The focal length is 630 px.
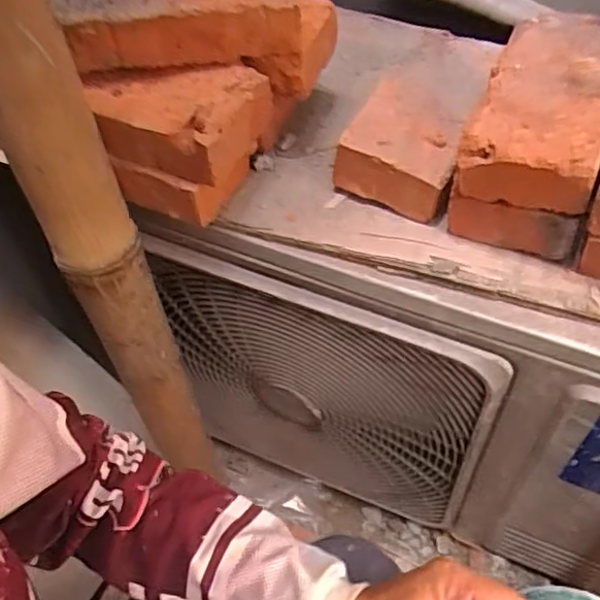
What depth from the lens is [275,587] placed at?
0.40 meters

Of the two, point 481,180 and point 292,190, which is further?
point 292,190

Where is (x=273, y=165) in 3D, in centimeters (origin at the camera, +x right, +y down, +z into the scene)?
(-2.4, -12.5, 59.6)

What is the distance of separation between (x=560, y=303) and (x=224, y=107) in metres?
0.30

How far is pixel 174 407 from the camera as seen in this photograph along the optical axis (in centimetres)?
73.7

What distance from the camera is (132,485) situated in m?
0.43

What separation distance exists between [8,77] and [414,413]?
18.32 inches

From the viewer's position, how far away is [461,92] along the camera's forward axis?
1.827ft

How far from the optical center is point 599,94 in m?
0.46

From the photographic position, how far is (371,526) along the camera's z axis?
36.14 inches

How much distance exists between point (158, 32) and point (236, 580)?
0.40 metres

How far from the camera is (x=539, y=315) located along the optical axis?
0.49 meters

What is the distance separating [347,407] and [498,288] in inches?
10.53

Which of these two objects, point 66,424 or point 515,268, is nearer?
point 66,424

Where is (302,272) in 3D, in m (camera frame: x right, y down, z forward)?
(0.003, -0.024, 0.562)

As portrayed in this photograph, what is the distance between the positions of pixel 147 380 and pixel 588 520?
0.50 meters

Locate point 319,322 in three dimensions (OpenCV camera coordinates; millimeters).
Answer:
(18, 21, 588)

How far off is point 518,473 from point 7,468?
50.4 centimetres

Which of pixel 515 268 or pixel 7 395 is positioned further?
pixel 515 268

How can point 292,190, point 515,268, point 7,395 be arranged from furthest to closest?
point 292,190
point 515,268
point 7,395

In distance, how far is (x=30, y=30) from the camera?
0.41 meters

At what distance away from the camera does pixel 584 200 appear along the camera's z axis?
0.44 m

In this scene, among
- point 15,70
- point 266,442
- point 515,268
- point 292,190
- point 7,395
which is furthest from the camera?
point 266,442
